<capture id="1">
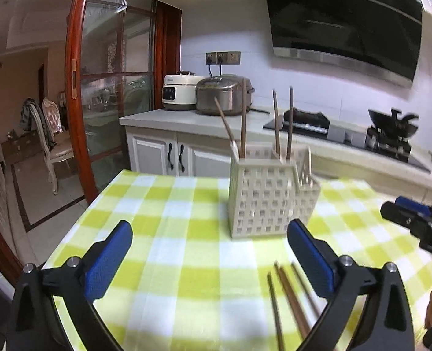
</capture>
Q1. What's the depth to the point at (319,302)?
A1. Approximately 191 mm.

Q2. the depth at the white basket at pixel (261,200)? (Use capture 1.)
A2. The depth is 275 mm.

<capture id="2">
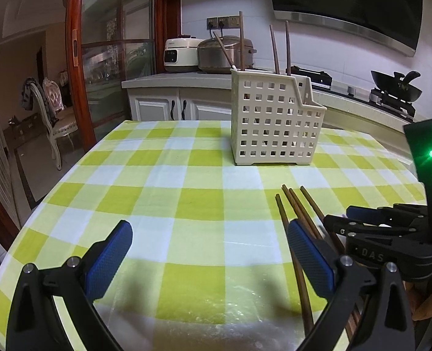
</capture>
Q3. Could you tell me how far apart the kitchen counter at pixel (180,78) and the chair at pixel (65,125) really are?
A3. It comes to 1655 mm.

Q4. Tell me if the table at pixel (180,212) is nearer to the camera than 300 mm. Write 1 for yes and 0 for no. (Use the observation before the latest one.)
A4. 0

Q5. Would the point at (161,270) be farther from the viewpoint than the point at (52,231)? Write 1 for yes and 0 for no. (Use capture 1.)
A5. 0

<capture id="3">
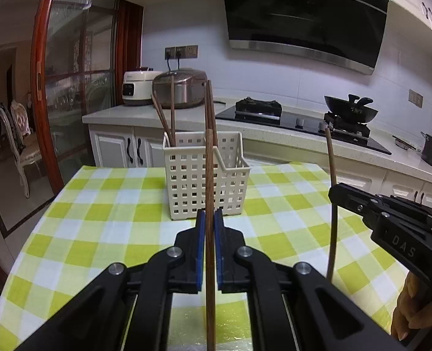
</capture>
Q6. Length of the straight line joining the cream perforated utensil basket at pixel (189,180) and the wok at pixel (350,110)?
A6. Close to 774 mm.

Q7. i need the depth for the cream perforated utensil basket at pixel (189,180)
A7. The depth is 309 mm.

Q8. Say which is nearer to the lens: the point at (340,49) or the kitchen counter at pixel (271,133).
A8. The kitchen counter at pixel (271,133), it seems.

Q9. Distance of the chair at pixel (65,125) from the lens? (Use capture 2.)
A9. It's 1489 mm away.

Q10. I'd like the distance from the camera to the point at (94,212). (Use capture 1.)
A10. About 346 mm.

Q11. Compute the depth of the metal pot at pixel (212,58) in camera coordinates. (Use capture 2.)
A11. Close to 797 mm.

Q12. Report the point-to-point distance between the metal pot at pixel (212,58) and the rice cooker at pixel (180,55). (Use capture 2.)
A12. It's about 251 mm.

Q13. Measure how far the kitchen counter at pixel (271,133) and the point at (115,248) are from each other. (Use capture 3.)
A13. Somewhere around 556 mm.

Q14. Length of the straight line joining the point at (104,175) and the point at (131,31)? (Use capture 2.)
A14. Approximately 1228 mm.

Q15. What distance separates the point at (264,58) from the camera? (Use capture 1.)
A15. 998 mm.

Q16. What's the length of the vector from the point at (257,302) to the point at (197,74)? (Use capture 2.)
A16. That's roughly 903 mm.

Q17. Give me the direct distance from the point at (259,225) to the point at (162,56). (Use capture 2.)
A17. ~1430 mm

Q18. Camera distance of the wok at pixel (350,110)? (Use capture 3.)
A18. Roughly 640 mm from the viewpoint.

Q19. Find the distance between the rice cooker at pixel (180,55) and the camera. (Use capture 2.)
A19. It's roughly 916 mm from the lens.

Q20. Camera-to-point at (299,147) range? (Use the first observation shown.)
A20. 319 mm.

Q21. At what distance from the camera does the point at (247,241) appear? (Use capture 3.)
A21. Looks like 312 mm.

